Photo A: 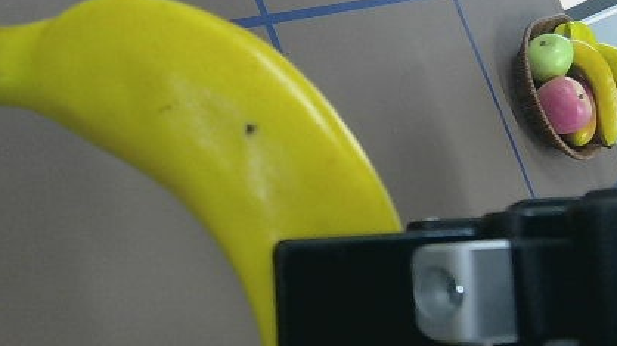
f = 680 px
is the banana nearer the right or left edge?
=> left
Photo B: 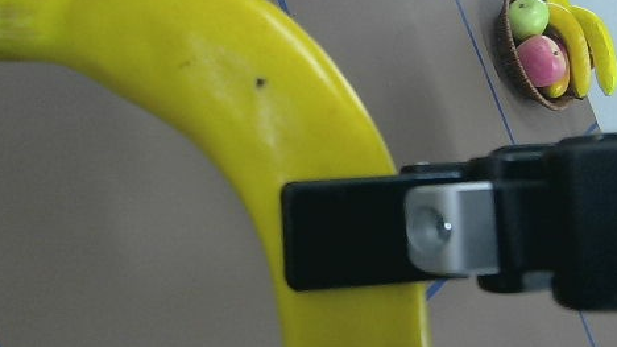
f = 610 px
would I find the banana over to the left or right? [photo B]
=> left
